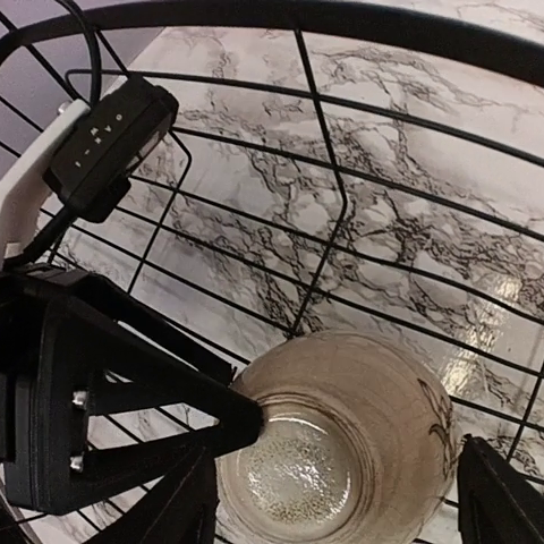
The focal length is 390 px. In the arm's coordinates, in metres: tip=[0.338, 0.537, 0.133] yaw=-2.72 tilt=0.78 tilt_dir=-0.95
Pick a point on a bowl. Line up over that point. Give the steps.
Bowl: at (350, 464)
Spot straight below the gripper: (347, 452)
Error right in the image ≈ 0.001 m
Error up in the image ≈ -0.005 m
Image right, in the arm's axes = (cos(yaw), sin(yaw)) = (cos(-2.72), sin(-2.72)) = (-0.912, -0.409)
Image up, in the arm's axes = (-sin(yaw), cos(yaw)) = (0.409, -0.912)
Move = error right * image right + error up * image up = 0.001 * (-0.912, -0.409) + (-0.005) * (0.409, -0.912) = (-0.003, 0.004) m
New position = tip + move = (0.338, 0.537) + (-0.003, 0.004) = (0.335, 0.541) m
Length of the move = sqrt((-0.003)^2 + 0.004^2) = 0.005 m
Lined up before moving (within 0.02 m)? 0.005 < 0.02, so yes
